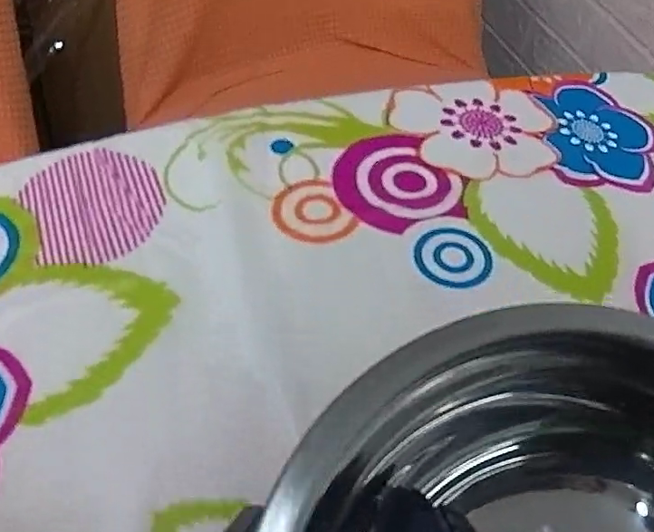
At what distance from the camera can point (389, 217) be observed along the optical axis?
236 millimetres

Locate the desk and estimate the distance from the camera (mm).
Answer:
(191,372), 191 mm

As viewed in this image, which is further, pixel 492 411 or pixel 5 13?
pixel 5 13

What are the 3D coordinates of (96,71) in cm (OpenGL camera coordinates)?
(-30.2, 26.1, -82.5)

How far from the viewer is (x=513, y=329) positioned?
0.471 feet

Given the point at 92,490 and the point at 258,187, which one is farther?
the point at 258,187

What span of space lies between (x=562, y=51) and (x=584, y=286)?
63.3 cm

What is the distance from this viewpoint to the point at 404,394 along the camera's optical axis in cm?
13.3

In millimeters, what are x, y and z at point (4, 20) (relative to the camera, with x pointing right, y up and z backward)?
(-283, 222, -517)

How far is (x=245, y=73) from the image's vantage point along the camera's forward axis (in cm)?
66.5

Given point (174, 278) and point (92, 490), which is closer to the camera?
point (92, 490)

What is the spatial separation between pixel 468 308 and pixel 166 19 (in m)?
0.502

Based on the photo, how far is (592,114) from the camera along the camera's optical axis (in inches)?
11.49

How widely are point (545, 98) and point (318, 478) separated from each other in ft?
0.768

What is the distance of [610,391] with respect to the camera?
0.151 m

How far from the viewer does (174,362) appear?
0.193 meters

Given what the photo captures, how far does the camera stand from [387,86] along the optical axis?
2.222 feet

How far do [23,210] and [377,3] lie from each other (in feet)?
1.775
